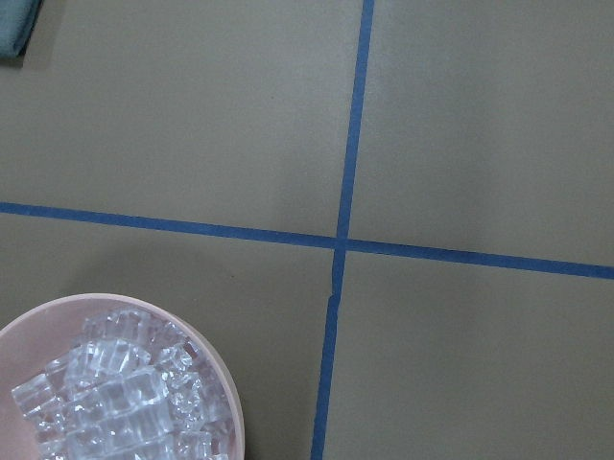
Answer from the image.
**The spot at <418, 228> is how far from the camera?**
About 14.8 inches.

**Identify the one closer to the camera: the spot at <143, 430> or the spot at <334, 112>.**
The spot at <143, 430>.

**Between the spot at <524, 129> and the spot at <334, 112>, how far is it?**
About 6.4 inches.

